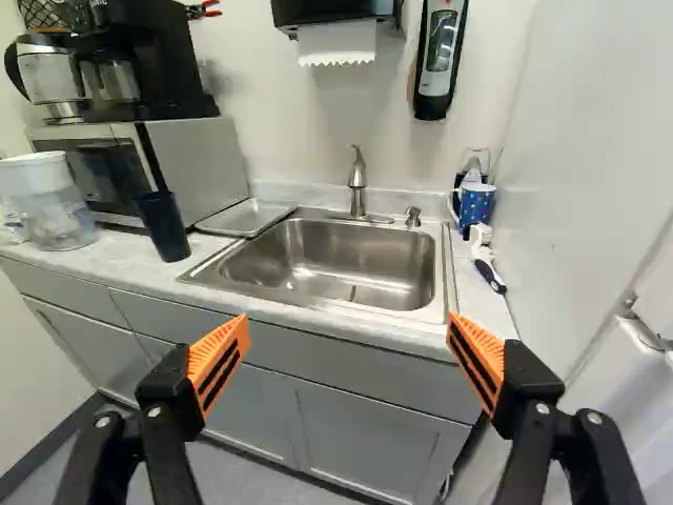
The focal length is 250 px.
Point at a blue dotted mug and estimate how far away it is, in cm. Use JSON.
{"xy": [475, 195], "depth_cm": 70.0}
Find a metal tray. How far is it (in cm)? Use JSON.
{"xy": [248, 218], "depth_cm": 91.4}
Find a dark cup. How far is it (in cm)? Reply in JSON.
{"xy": [160, 215], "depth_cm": 58.5}
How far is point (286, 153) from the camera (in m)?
0.975
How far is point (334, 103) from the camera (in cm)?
84.4
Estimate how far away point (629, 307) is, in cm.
22.0
